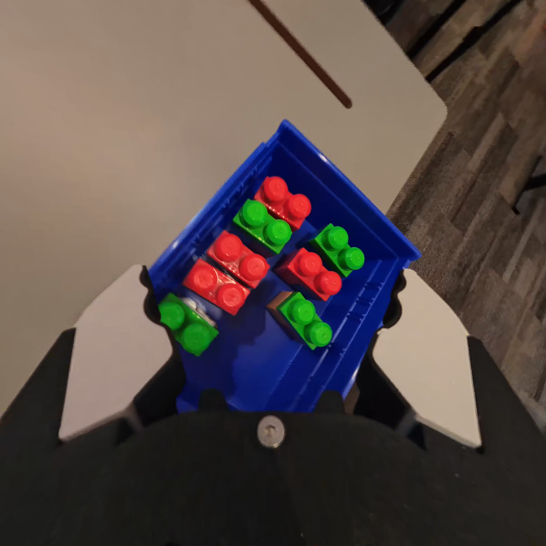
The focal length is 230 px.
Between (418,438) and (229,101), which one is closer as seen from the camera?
(418,438)

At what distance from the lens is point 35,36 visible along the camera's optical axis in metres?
0.250

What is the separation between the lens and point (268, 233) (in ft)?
0.793

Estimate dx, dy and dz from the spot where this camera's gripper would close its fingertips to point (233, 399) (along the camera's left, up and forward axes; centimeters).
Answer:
(5.1, -17.0, 14.7)

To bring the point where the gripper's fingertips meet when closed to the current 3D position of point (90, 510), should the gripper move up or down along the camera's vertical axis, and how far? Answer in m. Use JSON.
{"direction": "down", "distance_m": 0.049}

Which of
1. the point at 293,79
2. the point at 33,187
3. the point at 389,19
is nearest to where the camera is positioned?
the point at 33,187

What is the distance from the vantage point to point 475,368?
0.220ft

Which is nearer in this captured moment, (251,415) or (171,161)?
(251,415)

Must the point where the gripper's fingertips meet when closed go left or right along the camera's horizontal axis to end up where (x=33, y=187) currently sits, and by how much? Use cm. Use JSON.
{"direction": "left", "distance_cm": 25.5}

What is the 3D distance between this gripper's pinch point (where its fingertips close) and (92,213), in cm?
24.1

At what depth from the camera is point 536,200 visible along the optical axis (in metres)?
1.711

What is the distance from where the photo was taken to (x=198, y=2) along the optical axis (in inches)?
12.00

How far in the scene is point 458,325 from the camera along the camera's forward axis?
0.268 feet

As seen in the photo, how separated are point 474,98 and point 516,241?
1029mm

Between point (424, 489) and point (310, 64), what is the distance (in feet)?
1.559

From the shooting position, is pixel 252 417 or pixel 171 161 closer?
pixel 252 417

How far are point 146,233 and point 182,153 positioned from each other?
0.371 feet

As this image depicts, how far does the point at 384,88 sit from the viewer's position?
39.3cm

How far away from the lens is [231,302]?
0.220 meters

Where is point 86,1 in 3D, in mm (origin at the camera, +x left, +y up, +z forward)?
(217, 315, 266)

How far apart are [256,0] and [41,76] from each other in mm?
300

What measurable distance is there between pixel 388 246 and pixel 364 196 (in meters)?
0.075

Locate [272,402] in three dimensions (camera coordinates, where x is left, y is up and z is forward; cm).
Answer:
(0.1, -16.6, 29.3)

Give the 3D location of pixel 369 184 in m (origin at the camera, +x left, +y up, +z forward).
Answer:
(-0.158, 0.145, 0.375)

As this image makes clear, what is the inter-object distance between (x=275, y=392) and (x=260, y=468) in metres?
0.285

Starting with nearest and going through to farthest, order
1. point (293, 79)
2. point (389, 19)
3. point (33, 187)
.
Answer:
point (33, 187)
point (293, 79)
point (389, 19)

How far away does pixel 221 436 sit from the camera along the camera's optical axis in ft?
0.158
